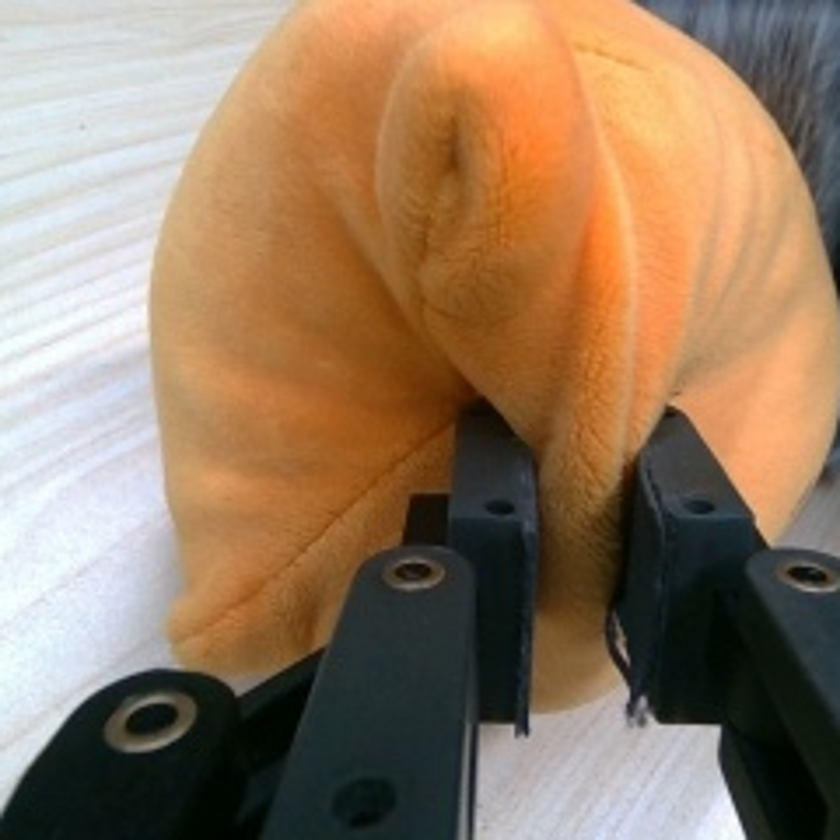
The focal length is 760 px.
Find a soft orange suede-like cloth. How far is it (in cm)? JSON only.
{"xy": [491, 218], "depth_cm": 7.6}
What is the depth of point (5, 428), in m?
0.17
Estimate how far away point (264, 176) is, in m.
0.09
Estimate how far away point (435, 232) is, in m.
0.08
